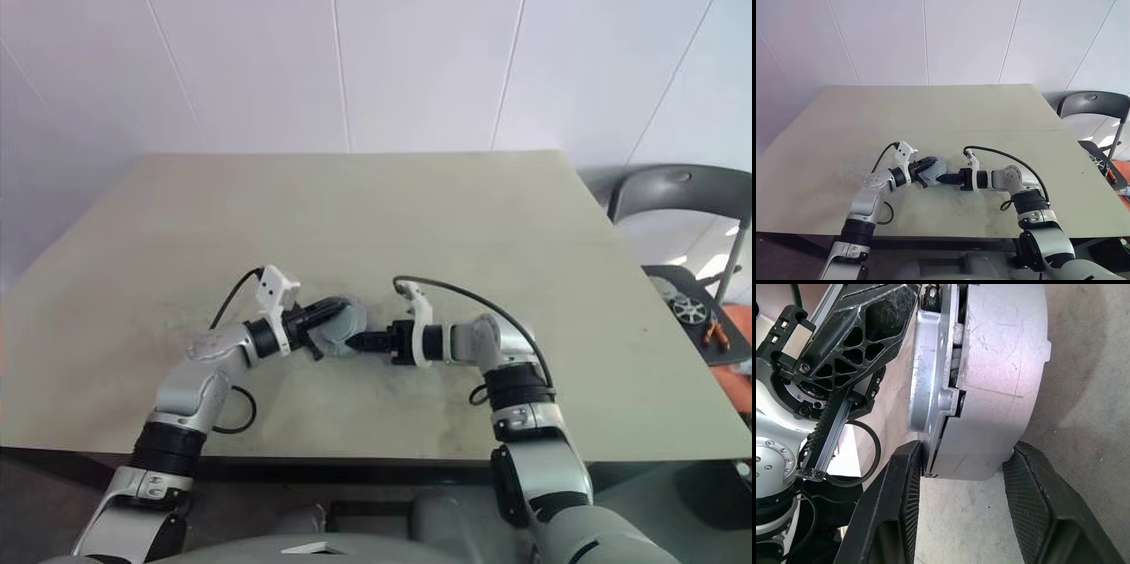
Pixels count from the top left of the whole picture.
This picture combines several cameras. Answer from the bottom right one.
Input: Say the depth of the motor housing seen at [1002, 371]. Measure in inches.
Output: The depth is 2.7in.
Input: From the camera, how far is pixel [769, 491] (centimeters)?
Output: Estimated at 17.9cm.
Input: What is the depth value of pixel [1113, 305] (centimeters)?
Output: I'd estimate 8.9cm.
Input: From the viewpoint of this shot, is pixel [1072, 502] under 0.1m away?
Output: Yes.
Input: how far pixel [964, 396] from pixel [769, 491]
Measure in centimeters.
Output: Around 18.9cm.
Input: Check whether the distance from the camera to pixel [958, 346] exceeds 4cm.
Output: Yes.
